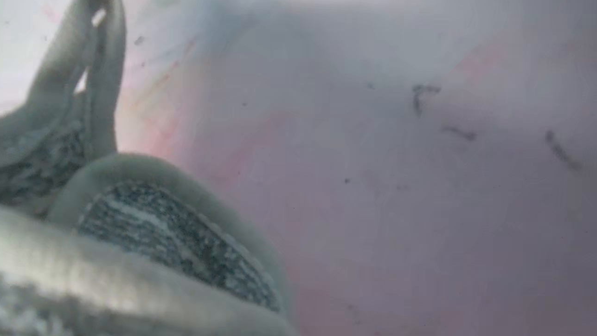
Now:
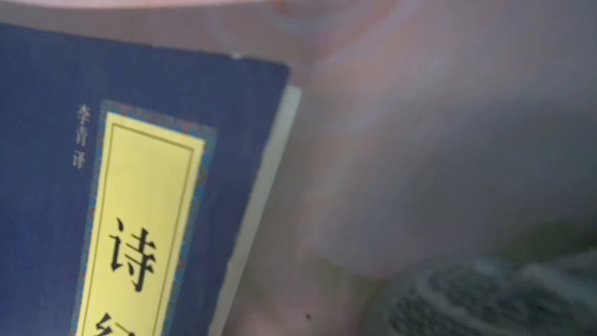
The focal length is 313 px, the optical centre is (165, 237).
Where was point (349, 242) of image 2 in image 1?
out of view
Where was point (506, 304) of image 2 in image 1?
out of view
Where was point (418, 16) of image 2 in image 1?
out of view
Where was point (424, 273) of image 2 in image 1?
out of view
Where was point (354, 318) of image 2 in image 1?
out of view
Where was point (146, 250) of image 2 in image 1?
out of view
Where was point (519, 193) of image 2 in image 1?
out of view
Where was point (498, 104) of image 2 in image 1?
out of view
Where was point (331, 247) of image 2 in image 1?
out of view
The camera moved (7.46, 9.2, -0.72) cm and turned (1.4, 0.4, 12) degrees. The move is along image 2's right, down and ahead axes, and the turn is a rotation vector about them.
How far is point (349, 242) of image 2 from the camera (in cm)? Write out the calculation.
Same point in image 1: out of view, so can't triangulate
Depth: about 8.8 cm
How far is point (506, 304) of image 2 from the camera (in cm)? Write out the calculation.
Same point in image 1: out of view, so can't triangulate
Depth: about 7.9 cm
